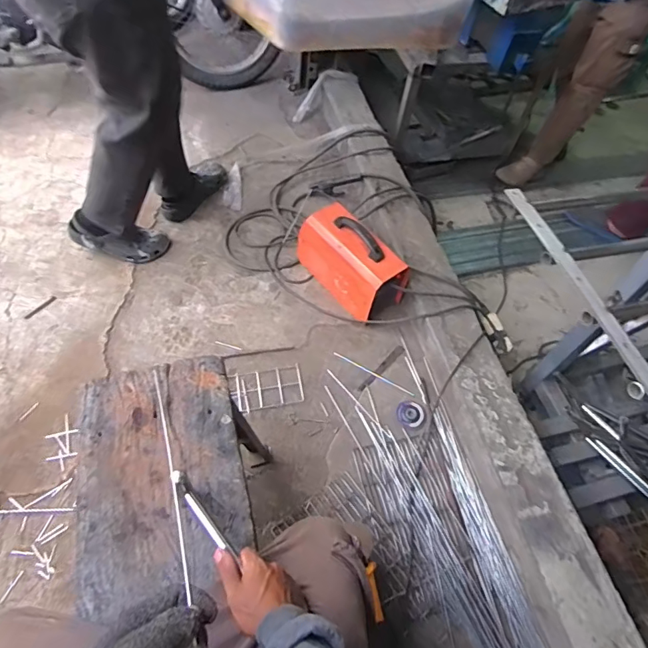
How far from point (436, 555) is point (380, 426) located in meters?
0.323

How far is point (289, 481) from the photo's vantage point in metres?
1.122

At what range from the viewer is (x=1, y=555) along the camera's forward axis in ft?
3.291

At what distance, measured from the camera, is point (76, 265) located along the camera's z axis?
58.00 inches

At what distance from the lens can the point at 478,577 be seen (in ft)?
3.351

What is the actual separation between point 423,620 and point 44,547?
830mm

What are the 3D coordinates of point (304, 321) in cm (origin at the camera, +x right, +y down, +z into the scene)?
(-5.9, -0.7, 138.9)

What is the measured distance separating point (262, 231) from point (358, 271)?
18.35 inches

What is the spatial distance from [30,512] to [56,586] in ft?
0.599

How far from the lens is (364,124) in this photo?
5.709 ft

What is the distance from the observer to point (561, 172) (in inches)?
91.20

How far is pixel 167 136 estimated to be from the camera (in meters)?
1.406

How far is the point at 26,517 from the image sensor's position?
1046mm

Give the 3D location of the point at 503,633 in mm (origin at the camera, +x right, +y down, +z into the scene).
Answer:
(374, 645, 966)

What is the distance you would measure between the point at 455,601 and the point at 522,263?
1393 mm

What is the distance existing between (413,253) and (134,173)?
0.832 metres

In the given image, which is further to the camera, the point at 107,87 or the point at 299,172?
the point at 299,172

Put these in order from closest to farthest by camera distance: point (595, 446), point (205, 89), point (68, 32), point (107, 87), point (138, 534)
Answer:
point (138, 534)
point (68, 32)
point (107, 87)
point (595, 446)
point (205, 89)

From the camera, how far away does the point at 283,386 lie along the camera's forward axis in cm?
126.2

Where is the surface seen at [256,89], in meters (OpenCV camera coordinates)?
(-0.298, -1.034, 2.040)

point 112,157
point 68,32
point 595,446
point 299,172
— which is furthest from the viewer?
point 299,172

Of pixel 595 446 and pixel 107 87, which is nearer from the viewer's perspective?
pixel 107 87

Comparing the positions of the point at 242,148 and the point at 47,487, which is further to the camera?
the point at 242,148
